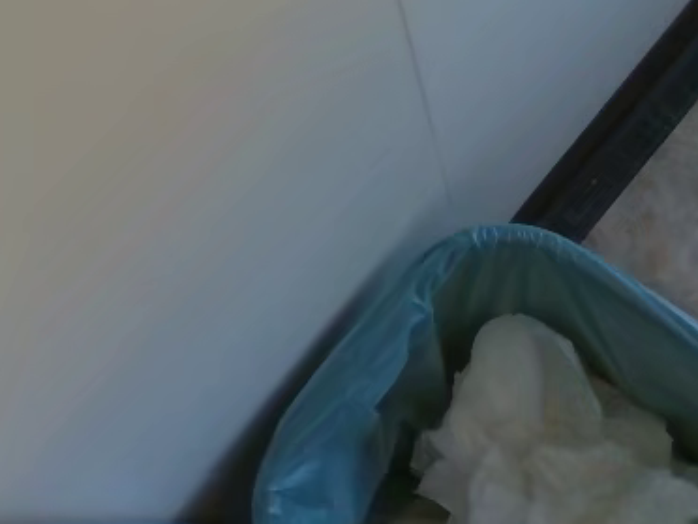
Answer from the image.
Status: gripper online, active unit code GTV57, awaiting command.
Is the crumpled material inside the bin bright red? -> No, it is whitish.
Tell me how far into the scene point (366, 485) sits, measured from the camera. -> about 0.719 meters
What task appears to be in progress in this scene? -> The task is not certain, but it may involve disposing of something in the bin or emptying it.
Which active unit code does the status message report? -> The status message reports the active unit code GTV57.
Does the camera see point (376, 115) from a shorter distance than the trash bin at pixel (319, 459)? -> yep
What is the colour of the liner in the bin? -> The liner is blue.
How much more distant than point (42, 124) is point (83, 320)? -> about 0.098 meters
